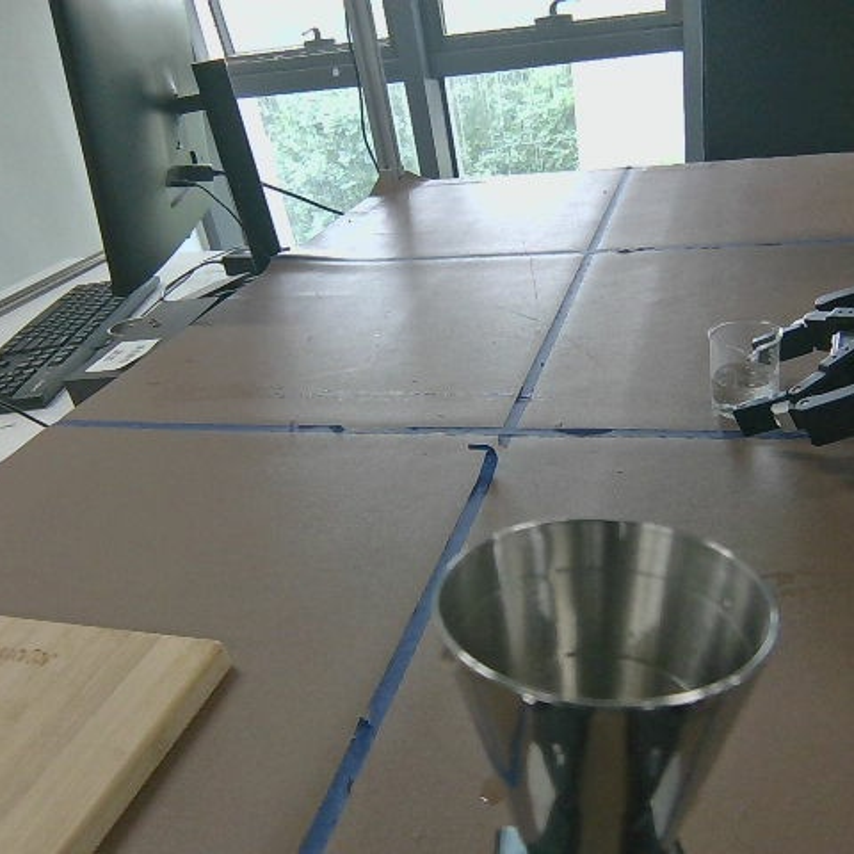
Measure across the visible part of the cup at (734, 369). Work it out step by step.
Real size ≈ 4.4 cm
Endpoints: (710, 369), (778, 369)
Size in pixels = 778 − 710 = 68 px
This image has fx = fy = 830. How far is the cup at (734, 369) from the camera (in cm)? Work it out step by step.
Distance from the camera = focal length × real size / size in pixels = 830 × 4.4 / 68 = 53.7 cm
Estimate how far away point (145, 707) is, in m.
0.380
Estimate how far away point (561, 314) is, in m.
0.783
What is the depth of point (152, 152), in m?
0.948
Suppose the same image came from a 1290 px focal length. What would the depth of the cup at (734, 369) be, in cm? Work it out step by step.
Distance from the camera = focal length × real size / size in pixels = 1290 × 4.4 / 68 = 83.5 cm
